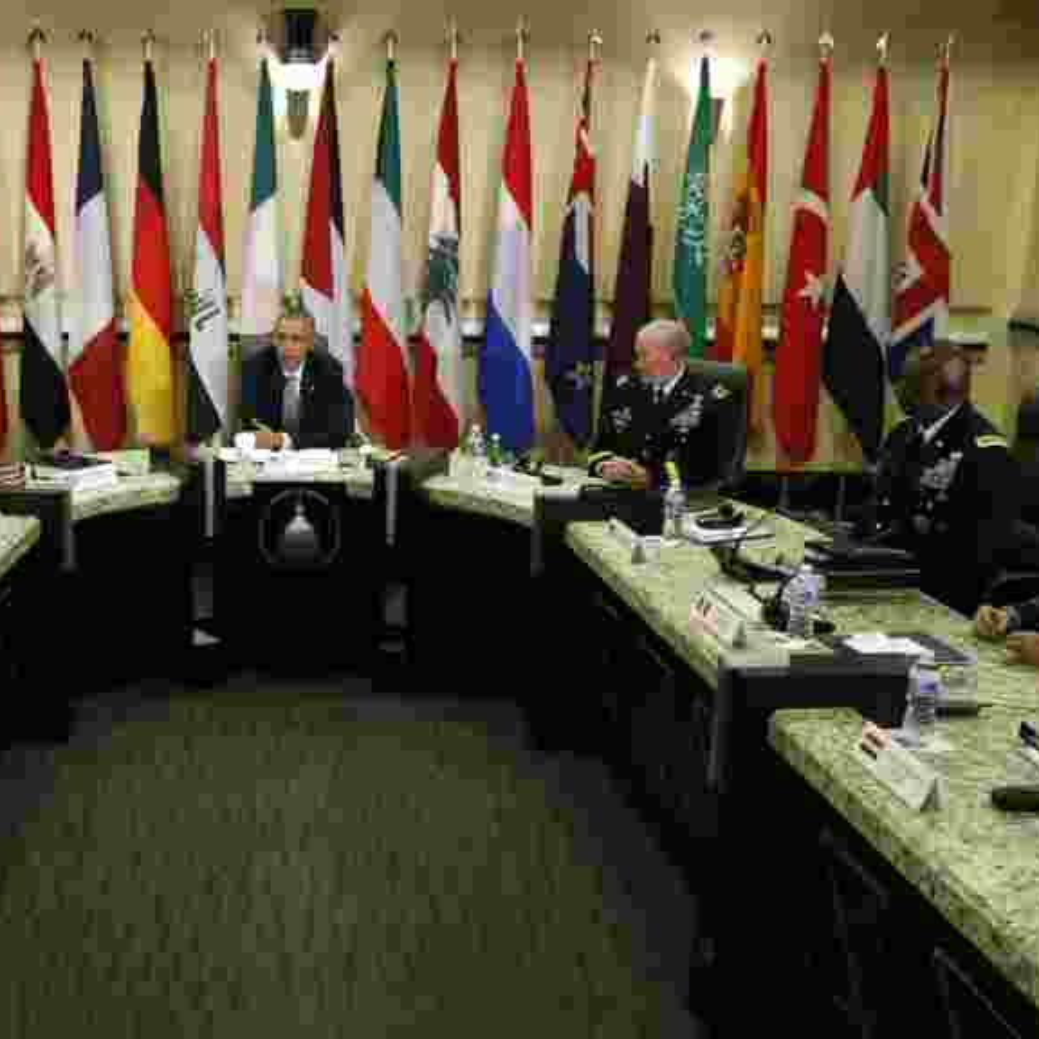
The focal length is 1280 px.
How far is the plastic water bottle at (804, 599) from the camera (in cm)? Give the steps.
Opposite edges: (806, 563), (796, 635)
Real size ≈ 16.1 cm
Apparent size = sqrt((806 - 796)^2 + (635 - 563)^2) = 73 px
Distance from the camera = focal length * real size / apparent size = 1280 * 16.1 / 73 = 282.3 cm
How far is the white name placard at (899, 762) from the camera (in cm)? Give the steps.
Opposite edges: (862, 731), (939, 803)
Real size ≈ 17.4 cm
Apparent size = sqrt((939 - 862)^2 + (803 - 731)^2) = 105 px
Distance from the camera = focal length * real size / apparent size = 1280 * 17.4 / 105 = 212.1 cm
